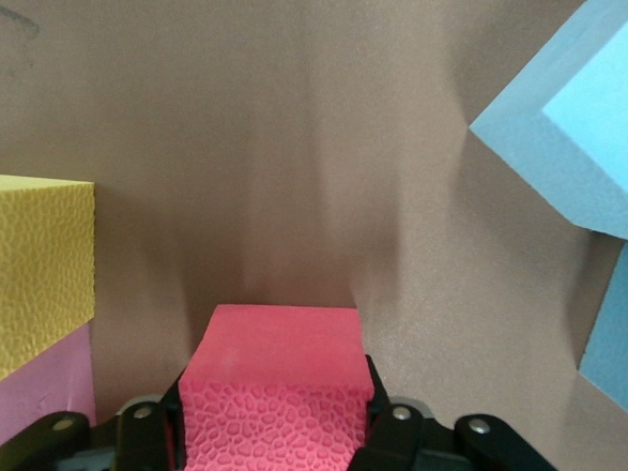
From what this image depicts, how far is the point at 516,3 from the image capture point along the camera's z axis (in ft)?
0.51

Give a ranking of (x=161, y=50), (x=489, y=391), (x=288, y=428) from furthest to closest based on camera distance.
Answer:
(x=489, y=391)
(x=161, y=50)
(x=288, y=428)

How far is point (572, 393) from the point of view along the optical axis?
0.598ft

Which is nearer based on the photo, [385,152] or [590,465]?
[385,152]

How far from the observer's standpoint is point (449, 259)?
17.3 cm

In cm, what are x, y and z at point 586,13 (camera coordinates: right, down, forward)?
(9.3, -7.6, 14.1)

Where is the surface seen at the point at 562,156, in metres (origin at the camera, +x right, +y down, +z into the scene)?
(0.072, -0.023, 0.121)

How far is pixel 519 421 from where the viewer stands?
0.18 m

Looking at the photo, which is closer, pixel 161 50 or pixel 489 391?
pixel 161 50

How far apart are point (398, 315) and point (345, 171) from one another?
6.5 cm

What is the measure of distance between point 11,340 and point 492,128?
0.18 m

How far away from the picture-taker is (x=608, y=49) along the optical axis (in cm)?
10.4

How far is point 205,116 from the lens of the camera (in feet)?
0.55

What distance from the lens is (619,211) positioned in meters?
0.12

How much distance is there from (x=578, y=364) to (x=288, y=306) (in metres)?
0.13

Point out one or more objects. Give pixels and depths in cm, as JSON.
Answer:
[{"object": "red cube", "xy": [276, 415], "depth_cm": 11.9}, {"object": "yellow cube", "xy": [20, 276], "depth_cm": 13.4}]

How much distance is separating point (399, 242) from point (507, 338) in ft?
0.21

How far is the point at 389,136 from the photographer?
165 mm
